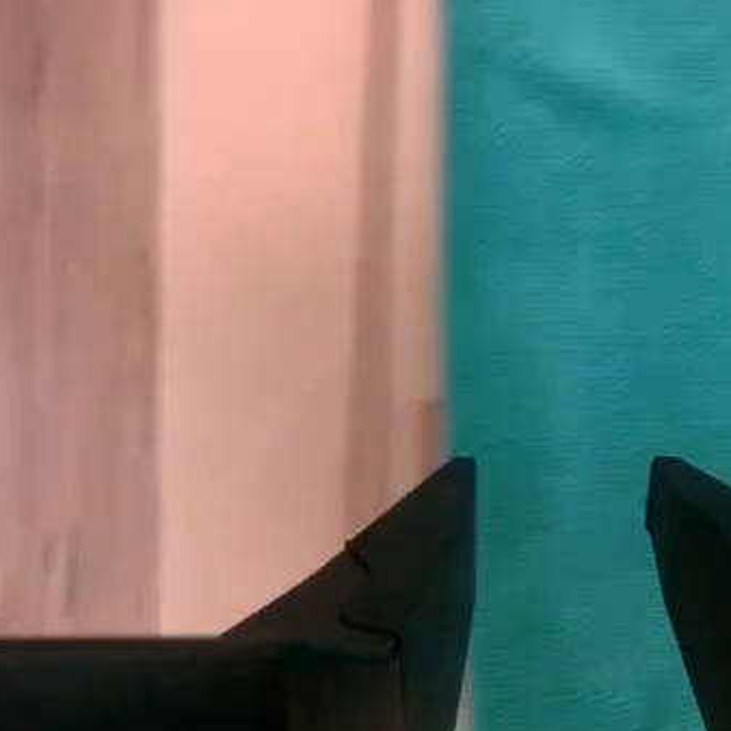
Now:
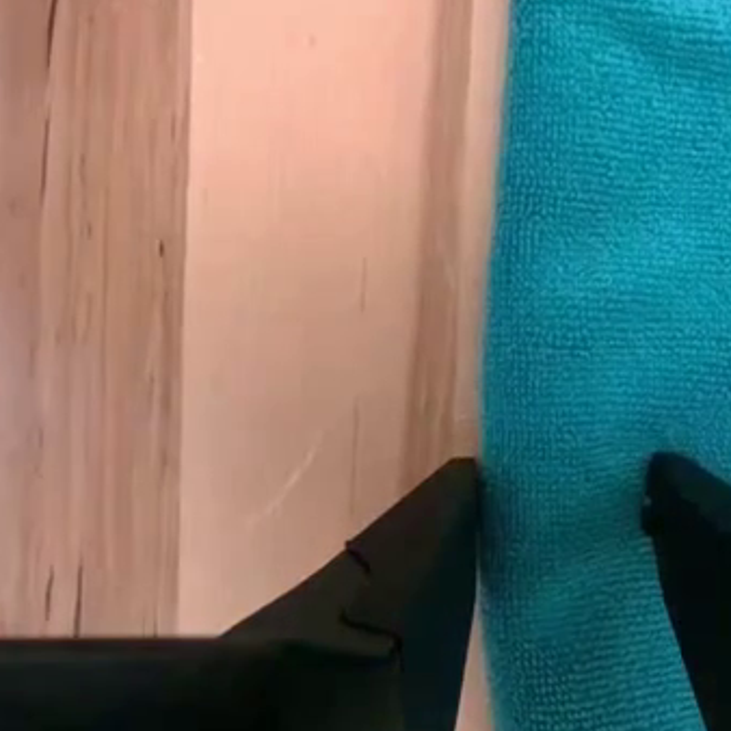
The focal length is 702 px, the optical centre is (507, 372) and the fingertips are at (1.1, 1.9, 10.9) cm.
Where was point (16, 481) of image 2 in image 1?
[18, 463]
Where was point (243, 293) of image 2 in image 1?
[210, 297]
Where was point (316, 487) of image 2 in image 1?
[276, 465]
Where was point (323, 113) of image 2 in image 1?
[275, 138]
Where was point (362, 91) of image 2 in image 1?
[308, 118]
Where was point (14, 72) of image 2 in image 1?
[8, 103]
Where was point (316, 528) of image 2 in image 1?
[277, 500]
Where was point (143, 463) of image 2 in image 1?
[127, 446]
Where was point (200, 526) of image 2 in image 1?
[178, 499]
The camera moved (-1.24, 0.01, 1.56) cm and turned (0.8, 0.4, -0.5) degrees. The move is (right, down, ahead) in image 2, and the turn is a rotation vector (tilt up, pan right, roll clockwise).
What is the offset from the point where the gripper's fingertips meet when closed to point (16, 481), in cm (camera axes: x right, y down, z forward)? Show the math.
Match in image 1: (18, 463)
Lens distortion: small, but there's too little parallax to triangulate reliably
Depth by eye ≈ 11.0 cm
Right of the camera = (x - centre x) · depth / focal length = (16 - 507) · 11.0 / 702 = -7.7 cm
Down from the camera = (y - centre y) · depth / focal length = (481 - 372) · 11.0 / 702 = 1.7 cm
From the fingertips = (right, down, depth) - fingertips = (-7.7, 1.7, 11.0) - (1.1, 1.9, 10.9) = (-8.8, -0.2, 0.1) cm
Between the fingers? no
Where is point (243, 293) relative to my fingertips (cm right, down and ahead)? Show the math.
Match in image 1: (210, 297)
Lens distortion: small
With the camera's turn undone = (210, 297) rotated by (-0.8, -0.4, 0.5) degrees = (205, 304)
Disparity in x = 205 - 243 = -38 px
Pixels from centre = 205 - 507 = -302 px
Depth = (focal length · move right - pixels from centre · move ahead) / disparity = (702 · (-1.24) - (-302) · 1.56) / (-38) = (-870.48 - (-471.12)) / (-38) = -399.36 / (-38) = 10.5 cm
Right of the camera = (x - centre x) · depth / focal length = (243 - 507) · 10.5 / 702 = -3.9 cm
Down from the camera = (y - centre y) · depth / focal length = (293 - 372) · 10.5 / 702 = -1.2 cm
From the fingertips = (right, down, depth) - fingertips = (-3.9, -1.2, 10.5) - (1.1, 1.9, 10.9) = (-5.0, -3.1, -0.4) cm
Between the fingers? no
